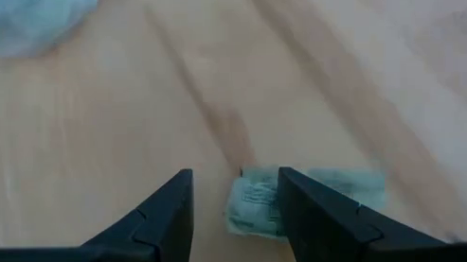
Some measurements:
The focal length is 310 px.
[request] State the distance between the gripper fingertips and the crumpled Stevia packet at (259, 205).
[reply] 0.013 m
